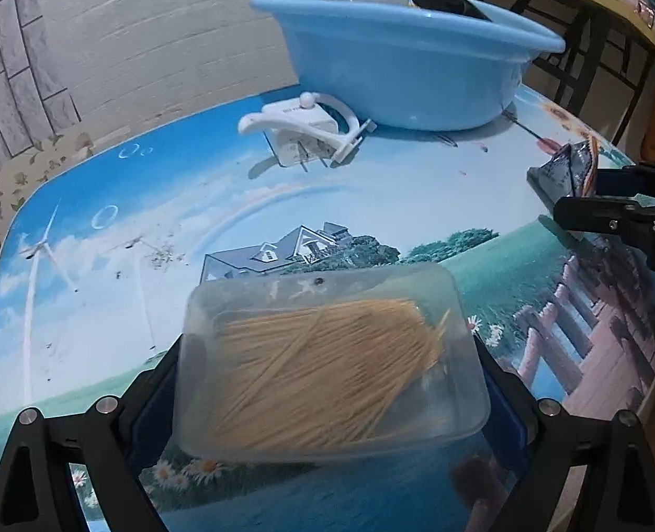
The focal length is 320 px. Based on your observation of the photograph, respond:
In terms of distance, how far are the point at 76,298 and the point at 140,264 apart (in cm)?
4.6

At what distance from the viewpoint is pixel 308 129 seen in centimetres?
17.0

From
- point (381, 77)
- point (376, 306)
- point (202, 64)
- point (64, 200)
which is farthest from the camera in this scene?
point (202, 64)

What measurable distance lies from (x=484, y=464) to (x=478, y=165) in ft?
0.587

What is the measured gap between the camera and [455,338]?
98mm

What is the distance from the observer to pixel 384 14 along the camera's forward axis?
117mm

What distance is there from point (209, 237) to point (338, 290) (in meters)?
0.082

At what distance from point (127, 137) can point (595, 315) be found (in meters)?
0.851

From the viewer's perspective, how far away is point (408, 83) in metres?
0.167

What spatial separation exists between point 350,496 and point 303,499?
0.63 inches

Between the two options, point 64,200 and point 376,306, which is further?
point 64,200

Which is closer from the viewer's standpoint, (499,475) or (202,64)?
(499,475)

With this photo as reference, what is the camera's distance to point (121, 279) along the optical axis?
144 mm

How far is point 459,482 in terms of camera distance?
0.088 metres

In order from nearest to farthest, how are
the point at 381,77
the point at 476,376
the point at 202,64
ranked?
the point at 476,376 < the point at 381,77 < the point at 202,64

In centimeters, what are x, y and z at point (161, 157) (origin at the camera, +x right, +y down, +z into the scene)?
(-12.5, -8.0, 20.9)

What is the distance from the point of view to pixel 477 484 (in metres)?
0.087

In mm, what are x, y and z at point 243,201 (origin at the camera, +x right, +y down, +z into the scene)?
(-48, -36, 175)

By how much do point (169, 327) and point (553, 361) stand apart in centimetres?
17.0

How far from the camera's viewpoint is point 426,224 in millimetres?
160

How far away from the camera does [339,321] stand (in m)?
0.107

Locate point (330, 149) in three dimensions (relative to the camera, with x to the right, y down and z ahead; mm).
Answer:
(2, -70, 186)

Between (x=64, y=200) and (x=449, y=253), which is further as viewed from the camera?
(x=64, y=200)
